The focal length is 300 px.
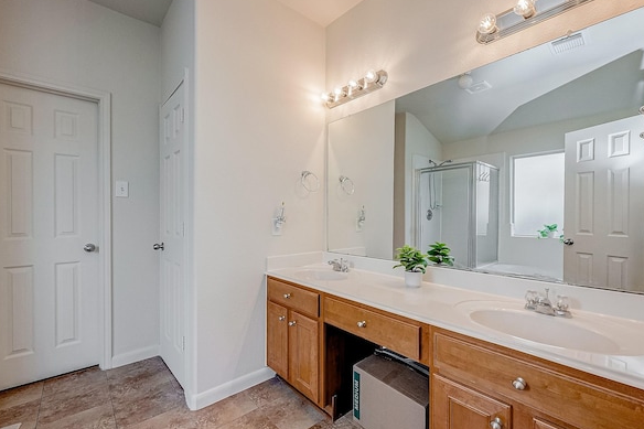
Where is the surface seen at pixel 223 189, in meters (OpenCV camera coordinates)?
(-0.61, -0.16, 1.87)

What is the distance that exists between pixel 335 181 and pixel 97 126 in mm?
1813

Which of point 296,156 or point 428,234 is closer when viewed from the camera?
point 428,234

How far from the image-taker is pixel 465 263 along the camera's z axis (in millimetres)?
1607

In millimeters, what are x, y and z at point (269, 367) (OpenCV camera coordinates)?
(-360, 1053, 2071)

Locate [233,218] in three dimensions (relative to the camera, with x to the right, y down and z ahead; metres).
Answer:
(-0.56, 0.03, 1.92)

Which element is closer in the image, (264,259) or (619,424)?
(619,424)

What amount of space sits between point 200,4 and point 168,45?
684 mm

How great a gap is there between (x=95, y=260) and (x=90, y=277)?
122 millimetres

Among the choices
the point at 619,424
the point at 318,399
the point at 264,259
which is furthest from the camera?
the point at 264,259

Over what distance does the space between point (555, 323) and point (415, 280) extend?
0.62 metres

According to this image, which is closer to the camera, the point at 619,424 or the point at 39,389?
the point at 619,424

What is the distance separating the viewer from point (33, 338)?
6.58ft

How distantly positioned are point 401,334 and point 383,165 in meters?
1.16

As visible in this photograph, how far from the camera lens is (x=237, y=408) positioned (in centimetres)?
178

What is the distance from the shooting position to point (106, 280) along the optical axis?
221cm

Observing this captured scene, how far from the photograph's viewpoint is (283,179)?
2176mm

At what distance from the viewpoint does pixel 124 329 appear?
90.1 inches

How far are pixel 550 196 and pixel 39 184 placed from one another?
299 cm

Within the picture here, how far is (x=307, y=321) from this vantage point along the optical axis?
172 cm

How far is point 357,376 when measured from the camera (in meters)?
1.57

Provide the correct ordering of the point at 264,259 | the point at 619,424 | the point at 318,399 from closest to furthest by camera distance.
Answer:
the point at 619,424 → the point at 318,399 → the point at 264,259

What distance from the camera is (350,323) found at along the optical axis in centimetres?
148
